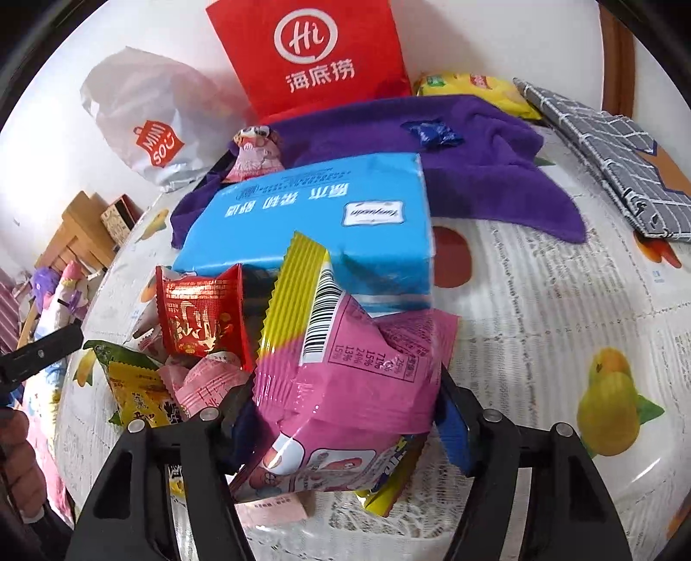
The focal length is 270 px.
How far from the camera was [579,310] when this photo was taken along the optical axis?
4.61 inches

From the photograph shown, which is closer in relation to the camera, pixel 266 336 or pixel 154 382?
pixel 266 336

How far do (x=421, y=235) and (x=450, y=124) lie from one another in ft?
0.76

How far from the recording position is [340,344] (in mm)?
75

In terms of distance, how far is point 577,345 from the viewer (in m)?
0.11

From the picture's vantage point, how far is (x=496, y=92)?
25.1 centimetres

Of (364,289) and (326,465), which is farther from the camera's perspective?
(364,289)

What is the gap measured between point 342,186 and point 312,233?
0.03 m

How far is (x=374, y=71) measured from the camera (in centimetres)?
24.7

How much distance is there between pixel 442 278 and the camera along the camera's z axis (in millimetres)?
155

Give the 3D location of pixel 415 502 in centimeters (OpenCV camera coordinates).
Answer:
(2.9, 9.3, 9.0)

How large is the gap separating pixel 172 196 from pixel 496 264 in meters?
0.49

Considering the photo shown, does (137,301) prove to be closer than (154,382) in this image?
No

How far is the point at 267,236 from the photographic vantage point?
4.92 inches

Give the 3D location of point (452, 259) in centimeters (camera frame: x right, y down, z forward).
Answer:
(6.5, -2.2, 16.1)

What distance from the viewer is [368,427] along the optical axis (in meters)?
0.07

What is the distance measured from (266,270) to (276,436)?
7.8 centimetres

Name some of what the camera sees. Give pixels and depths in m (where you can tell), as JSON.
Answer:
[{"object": "red packet", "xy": [198, 314], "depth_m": 0.115}, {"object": "blue tissue pack", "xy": [319, 233]}, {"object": "yellow packet", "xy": [138, 392], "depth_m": 0.100}]
